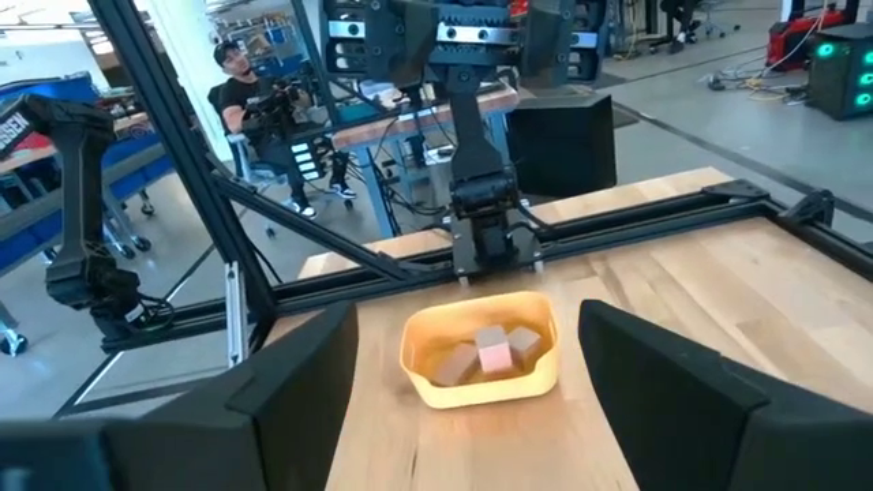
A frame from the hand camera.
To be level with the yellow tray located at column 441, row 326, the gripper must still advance 331 millimeters.
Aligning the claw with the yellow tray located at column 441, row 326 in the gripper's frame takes 3 millimeters left and 204 millimeters down.
